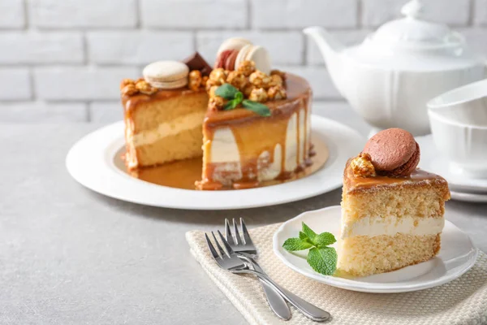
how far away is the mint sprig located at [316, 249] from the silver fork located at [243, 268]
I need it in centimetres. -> 5.9 cm
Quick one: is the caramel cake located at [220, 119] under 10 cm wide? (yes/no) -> no
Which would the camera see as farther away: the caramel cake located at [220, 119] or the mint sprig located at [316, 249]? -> the caramel cake
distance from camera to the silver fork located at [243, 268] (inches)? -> 31.8 in
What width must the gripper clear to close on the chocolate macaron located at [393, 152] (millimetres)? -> 43 mm
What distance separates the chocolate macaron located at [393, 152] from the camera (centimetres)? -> 80.8 cm
